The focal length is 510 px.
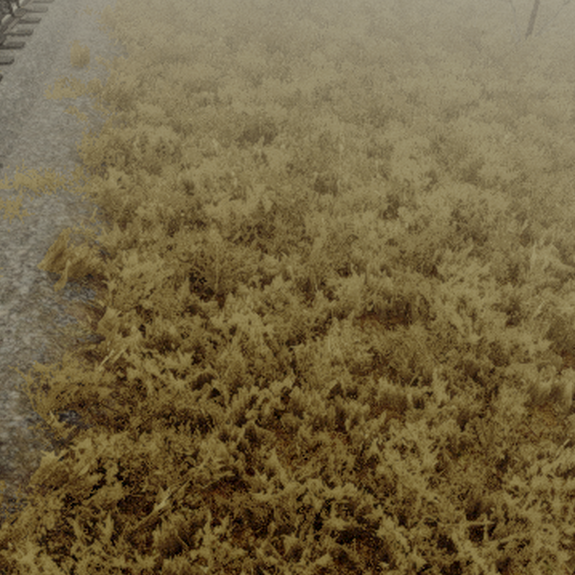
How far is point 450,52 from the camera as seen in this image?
525 inches

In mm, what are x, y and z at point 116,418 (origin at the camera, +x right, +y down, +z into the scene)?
(-1443, 1137, 4336)

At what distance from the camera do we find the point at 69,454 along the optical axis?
3.87 metres

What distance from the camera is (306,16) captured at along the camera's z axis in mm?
15031

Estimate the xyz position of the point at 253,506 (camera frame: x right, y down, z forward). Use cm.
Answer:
(-24, 164, 365)

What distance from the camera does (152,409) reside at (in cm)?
409

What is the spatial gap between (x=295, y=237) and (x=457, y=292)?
2.02 metres

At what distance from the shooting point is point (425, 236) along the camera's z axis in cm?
577

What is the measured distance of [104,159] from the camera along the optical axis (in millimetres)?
7510

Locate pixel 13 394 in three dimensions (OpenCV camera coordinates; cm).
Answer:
(-212, 86, 405)

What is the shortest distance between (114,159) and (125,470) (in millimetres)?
4972

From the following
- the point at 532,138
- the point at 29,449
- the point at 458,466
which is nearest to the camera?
the point at 29,449

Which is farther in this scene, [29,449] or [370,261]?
[370,261]

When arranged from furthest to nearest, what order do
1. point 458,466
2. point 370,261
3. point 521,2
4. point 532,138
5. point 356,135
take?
1. point 521,2
2. point 356,135
3. point 532,138
4. point 370,261
5. point 458,466

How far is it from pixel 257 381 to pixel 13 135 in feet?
18.7

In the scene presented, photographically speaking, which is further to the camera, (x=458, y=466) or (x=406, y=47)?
(x=406, y=47)

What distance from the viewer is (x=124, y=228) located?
264 inches

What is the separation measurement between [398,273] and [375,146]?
3431 mm

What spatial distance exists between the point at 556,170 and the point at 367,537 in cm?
699

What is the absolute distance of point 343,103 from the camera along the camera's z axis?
903 centimetres

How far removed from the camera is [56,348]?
15.2 feet

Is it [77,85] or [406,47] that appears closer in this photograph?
[77,85]

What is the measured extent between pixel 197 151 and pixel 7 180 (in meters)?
2.78
